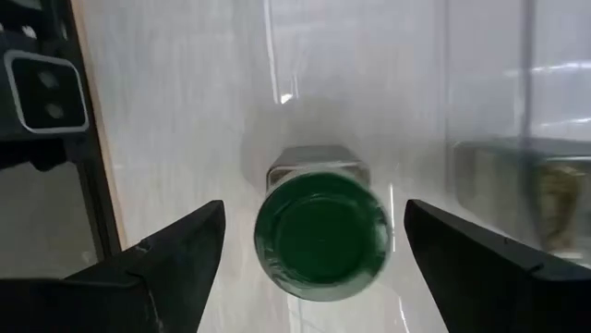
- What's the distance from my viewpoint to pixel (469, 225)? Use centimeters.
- Approx. 8.4 centimeters.
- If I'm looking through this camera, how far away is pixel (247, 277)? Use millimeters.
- Approx. 221 millimeters.
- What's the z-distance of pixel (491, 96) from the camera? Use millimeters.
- Approx. 191 millimeters.
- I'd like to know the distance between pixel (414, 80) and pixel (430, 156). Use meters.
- Approx. 0.051 meters.
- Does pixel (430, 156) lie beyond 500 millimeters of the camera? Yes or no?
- No.
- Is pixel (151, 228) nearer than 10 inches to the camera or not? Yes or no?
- Yes.
